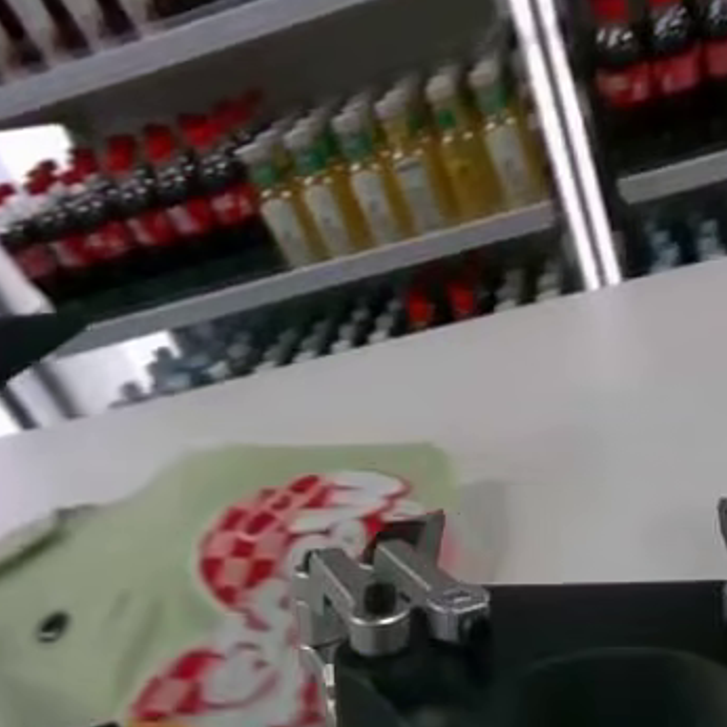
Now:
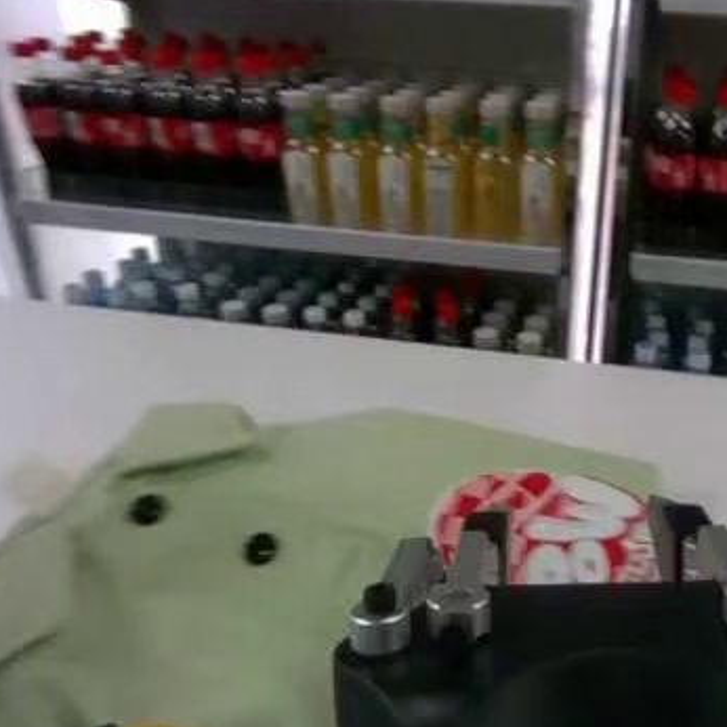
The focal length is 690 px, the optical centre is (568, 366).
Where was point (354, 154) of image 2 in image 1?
[325, 183]
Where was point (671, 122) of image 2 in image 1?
[612, 40]
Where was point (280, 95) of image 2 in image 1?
[237, 154]
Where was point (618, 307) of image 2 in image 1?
[624, 238]
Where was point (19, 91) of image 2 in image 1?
[2, 240]
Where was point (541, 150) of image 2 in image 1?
[498, 113]
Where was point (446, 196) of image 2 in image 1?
[424, 191]
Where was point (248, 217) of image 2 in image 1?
[249, 280]
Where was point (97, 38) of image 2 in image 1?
[52, 166]
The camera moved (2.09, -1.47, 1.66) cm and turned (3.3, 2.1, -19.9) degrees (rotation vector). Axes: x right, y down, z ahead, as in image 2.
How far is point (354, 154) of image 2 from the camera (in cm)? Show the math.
In image 1: (325, 183)
Lens distortion: small
Corrected for the turn = (325, 183) rotated by (-3.3, -2.1, 19.9) degrees = (371, 147)
Disparity in x = 371 - 354 = 17 px
Pixels from centre = 371 - 568 = -197 px
Depth = (focal length * move right - pixels from centre * move ahead) / disparity = (690 * 2.09 - (-197) * 1.66) / 17 = (1442.1 - (-327.02)) / 17 = 1769.12 / 17 = 104.1 cm
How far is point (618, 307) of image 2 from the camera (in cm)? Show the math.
In image 1: (624, 238)
Lens distortion: small
Corrected for the turn = (624, 238) rotated by (-3.3, -2.1, 19.9) degrees = (632, 300)
Disparity in x = 632 - 618 = 14 px
Pixels from centre = 632 - 568 = 64 px
Depth = (focal length * move right - pixels from centre * move ahead) / disparity = (690 * 2.09 - 64 * 1.66) / 14 = (1442.1 - 106.24) / 14 = 1335.86 / 14 = 95.4 cm
